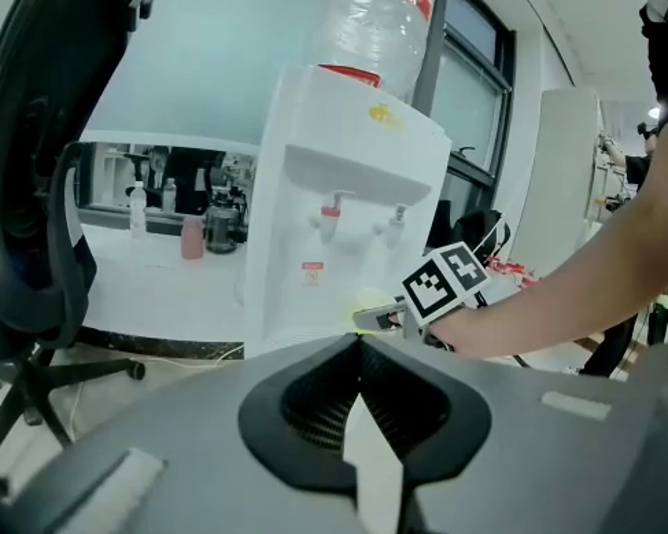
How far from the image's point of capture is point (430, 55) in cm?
70.3

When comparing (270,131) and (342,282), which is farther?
(342,282)

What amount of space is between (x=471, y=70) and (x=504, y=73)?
0.570 m

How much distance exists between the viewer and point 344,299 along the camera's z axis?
1.125 ft

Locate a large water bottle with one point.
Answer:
(375, 7)

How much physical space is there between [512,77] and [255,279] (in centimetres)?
219.5

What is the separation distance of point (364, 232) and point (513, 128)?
1.777m

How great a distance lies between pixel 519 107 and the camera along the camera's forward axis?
3.035ft

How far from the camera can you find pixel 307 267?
293mm

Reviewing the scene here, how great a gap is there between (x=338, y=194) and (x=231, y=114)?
0.790m

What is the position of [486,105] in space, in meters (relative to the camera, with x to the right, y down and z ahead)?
(1.072, -1.140, 0.973)

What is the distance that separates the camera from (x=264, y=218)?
23.9 cm

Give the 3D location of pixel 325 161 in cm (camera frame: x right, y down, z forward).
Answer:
(-1.2, -12.4, 22.5)

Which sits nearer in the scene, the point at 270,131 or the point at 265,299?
the point at 270,131

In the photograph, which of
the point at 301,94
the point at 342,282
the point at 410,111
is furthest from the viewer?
the point at 342,282

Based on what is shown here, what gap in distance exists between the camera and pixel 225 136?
0.702m

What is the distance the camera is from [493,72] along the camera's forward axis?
791 mm

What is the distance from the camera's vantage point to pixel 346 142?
0.218 metres
